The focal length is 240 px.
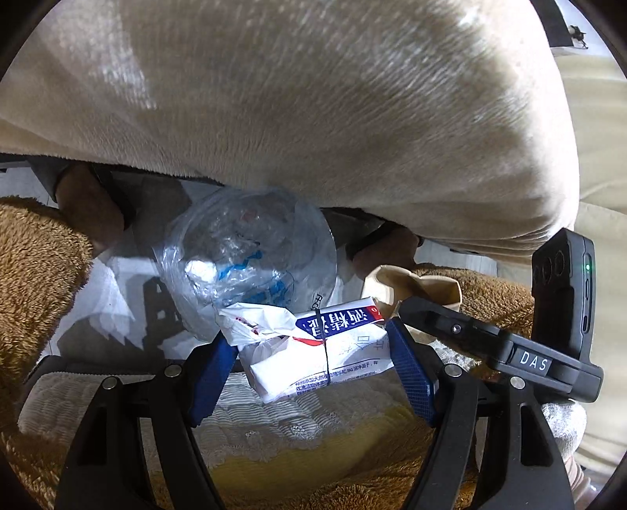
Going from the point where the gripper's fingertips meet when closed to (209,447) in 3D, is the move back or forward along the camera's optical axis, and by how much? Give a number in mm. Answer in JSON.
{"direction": "forward", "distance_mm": 49}

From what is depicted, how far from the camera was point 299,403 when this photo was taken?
316mm

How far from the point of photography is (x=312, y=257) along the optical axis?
0.405m

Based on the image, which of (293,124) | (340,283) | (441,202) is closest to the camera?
(293,124)

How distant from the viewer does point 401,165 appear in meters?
0.078

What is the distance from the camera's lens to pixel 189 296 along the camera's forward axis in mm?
319

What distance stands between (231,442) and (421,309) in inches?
9.45

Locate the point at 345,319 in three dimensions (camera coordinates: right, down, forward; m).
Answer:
(0.013, 0.025, 0.101)

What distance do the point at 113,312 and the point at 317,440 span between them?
1.346 feet

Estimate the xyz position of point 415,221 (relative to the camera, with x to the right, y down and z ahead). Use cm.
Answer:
(8.7, -3.5, 19.2)

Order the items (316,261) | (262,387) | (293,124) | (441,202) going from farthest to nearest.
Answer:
(316,261)
(441,202)
(262,387)
(293,124)

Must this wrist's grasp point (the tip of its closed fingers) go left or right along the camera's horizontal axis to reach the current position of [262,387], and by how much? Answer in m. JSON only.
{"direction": "left", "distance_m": 0.021}

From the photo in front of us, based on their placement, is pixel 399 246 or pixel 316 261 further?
pixel 399 246

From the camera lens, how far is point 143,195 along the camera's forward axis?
333mm

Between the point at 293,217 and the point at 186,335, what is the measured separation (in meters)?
0.307

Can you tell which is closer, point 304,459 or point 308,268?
point 304,459

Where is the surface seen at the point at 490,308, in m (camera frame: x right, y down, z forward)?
(0.238, 0.064, 0.261)

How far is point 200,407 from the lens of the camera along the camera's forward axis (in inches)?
2.47

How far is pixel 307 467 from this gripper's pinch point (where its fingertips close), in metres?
0.200

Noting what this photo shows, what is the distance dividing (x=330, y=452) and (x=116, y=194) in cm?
47.3

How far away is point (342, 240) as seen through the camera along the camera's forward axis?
55.3 centimetres

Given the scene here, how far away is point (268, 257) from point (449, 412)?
0.427m

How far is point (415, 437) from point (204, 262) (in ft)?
1.336

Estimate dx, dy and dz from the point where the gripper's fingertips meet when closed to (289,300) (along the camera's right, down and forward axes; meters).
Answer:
(-0.046, 0.035, 0.306)

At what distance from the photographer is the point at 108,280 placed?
32.2cm

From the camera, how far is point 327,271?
0.381 metres

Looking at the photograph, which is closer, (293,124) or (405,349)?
(293,124)
